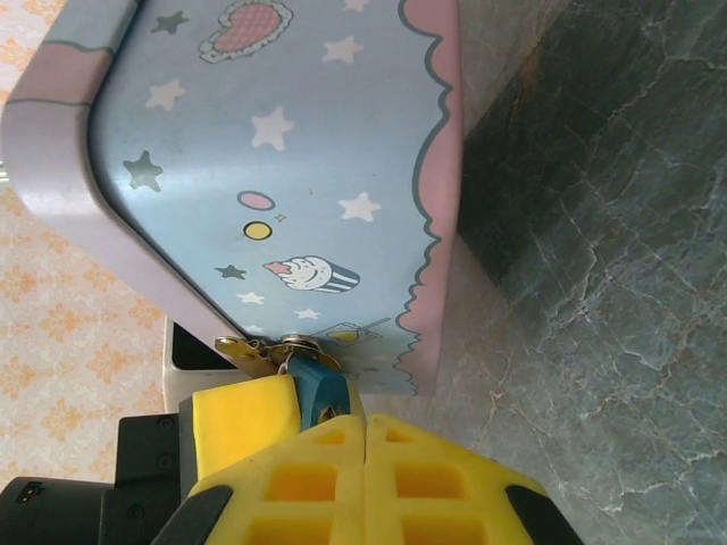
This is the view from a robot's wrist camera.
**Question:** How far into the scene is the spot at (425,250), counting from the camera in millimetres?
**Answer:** 88 mm

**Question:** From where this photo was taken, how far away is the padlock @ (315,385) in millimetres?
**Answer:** 119 mm

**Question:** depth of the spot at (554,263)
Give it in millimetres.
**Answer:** 164 mm

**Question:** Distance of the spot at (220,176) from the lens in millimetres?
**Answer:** 73 mm

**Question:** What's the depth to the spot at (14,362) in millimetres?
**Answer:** 635 mm

